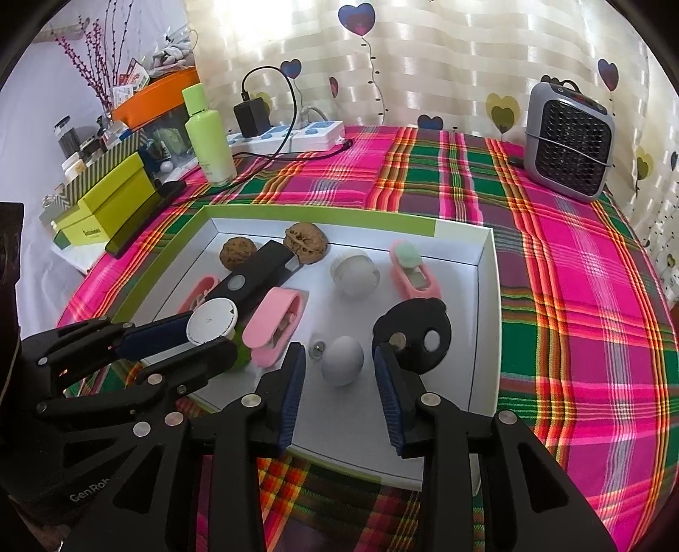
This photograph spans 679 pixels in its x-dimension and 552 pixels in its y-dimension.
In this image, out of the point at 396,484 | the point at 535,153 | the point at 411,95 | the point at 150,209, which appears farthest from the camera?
the point at 411,95

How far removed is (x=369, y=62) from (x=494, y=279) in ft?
1.377

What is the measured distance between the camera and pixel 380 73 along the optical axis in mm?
330

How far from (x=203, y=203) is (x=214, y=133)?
9.6cm

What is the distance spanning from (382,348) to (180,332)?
115mm

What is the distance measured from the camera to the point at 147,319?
0.173 m

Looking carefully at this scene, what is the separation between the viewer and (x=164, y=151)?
0.435 metres

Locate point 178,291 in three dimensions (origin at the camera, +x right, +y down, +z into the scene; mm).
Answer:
(-137, 6, 196)

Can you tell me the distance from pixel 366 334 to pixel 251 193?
0.738 ft

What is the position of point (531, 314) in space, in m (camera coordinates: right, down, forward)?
(0.127, 0.019, 0.136)

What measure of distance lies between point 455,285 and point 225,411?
0.148 metres

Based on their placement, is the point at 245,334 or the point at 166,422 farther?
the point at 245,334

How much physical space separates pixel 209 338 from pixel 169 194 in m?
0.309

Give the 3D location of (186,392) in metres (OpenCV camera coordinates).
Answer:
(-0.066, 0.047, 0.094)

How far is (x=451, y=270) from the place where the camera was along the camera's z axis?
0.166 m

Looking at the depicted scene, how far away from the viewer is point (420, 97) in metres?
0.341

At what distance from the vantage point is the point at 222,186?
1.055 ft

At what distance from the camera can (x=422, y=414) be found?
73 mm

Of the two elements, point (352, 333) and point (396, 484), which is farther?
point (352, 333)

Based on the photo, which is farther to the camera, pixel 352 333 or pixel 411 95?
pixel 411 95

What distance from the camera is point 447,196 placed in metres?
0.225

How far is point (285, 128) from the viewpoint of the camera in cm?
37.7

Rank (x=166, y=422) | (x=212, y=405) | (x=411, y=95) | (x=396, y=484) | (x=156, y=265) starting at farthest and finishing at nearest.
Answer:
(x=411, y=95) > (x=156, y=265) > (x=212, y=405) > (x=396, y=484) > (x=166, y=422)
